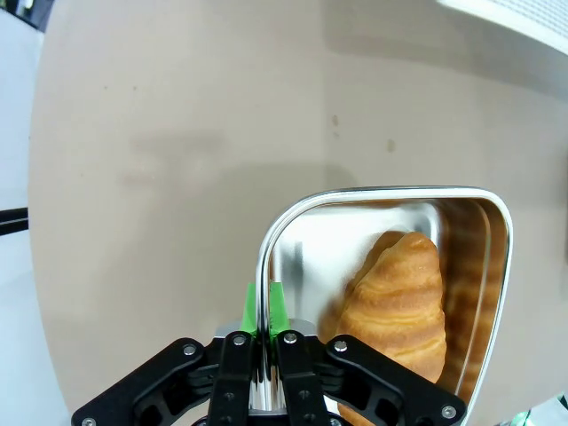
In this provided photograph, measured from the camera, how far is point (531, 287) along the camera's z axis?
333mm

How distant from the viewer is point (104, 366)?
0.298m

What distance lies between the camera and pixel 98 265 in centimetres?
28.4

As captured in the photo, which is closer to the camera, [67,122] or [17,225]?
[67,122]

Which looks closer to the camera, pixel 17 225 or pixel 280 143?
pixel 280 143

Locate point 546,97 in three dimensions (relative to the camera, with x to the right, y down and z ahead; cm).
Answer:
(34.6, -15.9, 30.1)

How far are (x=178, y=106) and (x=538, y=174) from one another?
16.54 inches

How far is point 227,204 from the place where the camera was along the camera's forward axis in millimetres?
288

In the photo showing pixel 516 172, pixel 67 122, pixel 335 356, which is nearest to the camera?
pixel 335 356

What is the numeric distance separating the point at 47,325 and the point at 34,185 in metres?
0.160

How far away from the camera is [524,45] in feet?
0.951

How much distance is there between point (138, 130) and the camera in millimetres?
272

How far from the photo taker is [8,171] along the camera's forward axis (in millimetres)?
673

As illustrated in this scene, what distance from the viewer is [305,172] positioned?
0.952 feet

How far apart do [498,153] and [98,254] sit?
441 mm

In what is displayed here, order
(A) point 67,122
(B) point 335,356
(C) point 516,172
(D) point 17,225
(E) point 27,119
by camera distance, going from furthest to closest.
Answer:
(E) point 27,119 → (D) point 17,225 → (C) point 516,172 → (A) point 67,122 → (B) point 335,356

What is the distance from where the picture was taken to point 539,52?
293 millimetres

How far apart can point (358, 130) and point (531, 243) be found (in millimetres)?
273

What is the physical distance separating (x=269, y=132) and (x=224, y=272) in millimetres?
136

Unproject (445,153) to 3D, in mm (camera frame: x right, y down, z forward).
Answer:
(166, -65, 299)

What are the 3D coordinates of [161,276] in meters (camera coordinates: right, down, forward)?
(-0.117, 0.057, 0.291)

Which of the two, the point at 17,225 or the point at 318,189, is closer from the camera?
the point at 318,189

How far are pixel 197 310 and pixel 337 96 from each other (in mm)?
244
